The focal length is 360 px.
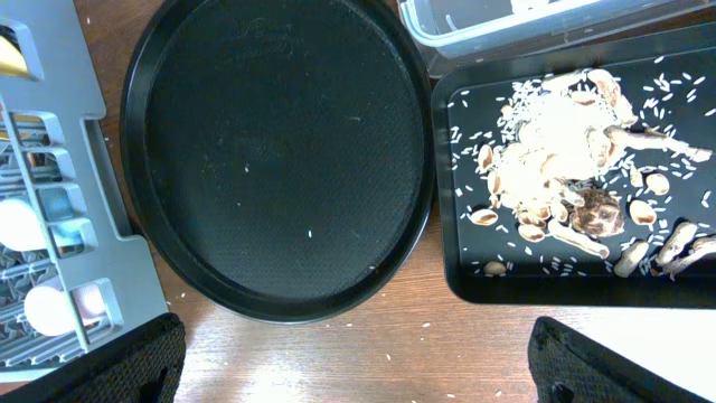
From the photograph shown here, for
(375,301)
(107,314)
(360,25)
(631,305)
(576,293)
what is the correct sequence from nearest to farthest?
(631,305) → (576,293) → (360,25) → (375,301) → (107,314)

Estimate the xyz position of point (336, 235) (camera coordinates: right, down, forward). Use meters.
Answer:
(-0.019, 0.035, 0.368)

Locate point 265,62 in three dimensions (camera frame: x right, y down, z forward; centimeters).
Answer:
(-9.0, -13.9, 36.3)

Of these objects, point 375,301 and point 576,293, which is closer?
point 576,293

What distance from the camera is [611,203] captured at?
28.1 centimetres

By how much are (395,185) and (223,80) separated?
0.215m

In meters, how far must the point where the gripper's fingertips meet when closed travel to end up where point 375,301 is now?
0.284

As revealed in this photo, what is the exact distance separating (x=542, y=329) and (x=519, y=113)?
24.9 cm

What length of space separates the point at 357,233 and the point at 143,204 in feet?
0.867

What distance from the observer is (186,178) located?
1.379 ft

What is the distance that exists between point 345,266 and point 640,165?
0.264 meters

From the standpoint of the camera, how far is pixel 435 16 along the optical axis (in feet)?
1.012

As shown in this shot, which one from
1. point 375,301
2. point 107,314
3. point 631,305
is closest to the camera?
point 631,305

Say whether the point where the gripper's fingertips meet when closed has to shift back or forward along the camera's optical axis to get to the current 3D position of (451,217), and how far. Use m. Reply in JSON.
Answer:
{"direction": "forward", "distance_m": 0.230}

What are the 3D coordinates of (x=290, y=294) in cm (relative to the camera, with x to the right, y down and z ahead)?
(-7.1, 10.3, 39.7)

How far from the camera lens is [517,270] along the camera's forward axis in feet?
1.041

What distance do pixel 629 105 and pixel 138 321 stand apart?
53.5 cm

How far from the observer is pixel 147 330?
80mm

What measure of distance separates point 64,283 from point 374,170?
0.338m

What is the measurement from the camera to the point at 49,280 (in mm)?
386

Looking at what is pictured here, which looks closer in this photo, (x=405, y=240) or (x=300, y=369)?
(x=405, y=240)

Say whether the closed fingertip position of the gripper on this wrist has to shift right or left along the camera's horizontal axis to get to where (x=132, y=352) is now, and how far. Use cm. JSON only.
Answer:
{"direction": "left", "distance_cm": 4.6}

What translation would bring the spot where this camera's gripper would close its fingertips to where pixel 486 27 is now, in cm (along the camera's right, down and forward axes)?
(8.8, -15.1, 14.6)

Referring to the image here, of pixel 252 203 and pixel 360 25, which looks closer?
pixel 360 25

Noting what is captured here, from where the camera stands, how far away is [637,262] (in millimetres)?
284

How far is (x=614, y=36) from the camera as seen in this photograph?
272 millimetres

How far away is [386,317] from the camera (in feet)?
1.207
